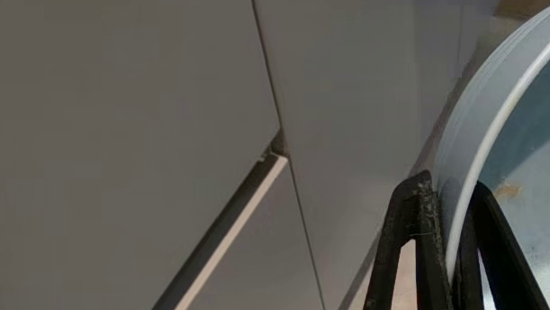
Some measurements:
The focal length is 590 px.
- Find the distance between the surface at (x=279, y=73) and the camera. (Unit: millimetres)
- Its depth is about 435 mm.
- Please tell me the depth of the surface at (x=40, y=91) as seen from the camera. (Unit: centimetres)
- Looks like 26.7 cm.
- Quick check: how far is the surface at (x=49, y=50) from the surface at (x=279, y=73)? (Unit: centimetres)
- roughly 19.4 cm
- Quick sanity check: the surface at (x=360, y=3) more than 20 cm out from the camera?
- yes
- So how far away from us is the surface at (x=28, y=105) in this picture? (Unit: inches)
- Maybe 10.4 in.
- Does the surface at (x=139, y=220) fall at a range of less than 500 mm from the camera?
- yes
